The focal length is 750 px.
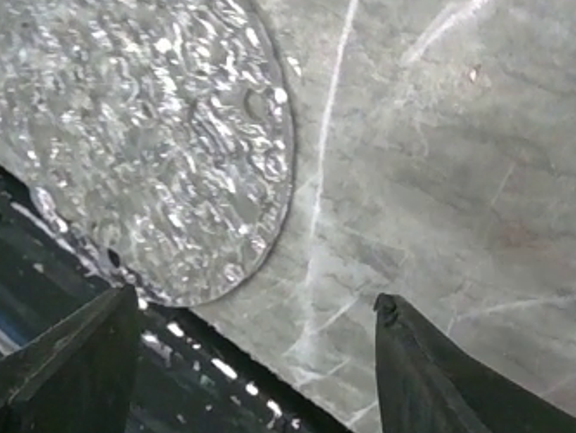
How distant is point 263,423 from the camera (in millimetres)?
235

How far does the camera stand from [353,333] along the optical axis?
202 mm

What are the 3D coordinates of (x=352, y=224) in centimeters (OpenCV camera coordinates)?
(1.6, 0.2, 19.1)

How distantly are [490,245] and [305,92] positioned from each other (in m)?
0.058

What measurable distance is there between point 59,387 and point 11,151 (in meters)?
0.188

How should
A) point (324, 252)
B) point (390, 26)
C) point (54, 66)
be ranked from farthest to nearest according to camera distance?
point (54, 66), point (324, 252), point (390, 26)

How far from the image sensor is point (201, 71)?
20.3 centimetres

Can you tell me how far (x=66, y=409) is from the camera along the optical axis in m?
0.100

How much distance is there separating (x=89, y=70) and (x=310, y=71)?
0.081m

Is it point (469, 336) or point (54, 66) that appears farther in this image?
point (54, 66)

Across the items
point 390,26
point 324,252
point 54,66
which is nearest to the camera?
point 390,26

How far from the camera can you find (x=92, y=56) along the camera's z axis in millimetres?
227

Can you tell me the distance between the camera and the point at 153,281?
24.3 cm

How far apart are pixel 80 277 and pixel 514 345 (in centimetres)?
15.7

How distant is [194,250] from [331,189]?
0.056 metres

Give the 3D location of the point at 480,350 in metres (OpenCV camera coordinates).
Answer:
(0.046, 0.032, 0.181)

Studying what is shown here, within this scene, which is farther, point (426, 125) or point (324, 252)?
point (324, 252)

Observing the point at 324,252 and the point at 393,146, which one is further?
the point at 324,252

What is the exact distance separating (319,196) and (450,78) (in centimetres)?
4.8

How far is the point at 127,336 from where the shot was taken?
0.458 ft

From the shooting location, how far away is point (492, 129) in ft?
0.529

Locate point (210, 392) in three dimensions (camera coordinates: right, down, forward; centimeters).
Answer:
(-2.5, 5.7, 24.6)

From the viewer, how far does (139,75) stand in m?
0.217
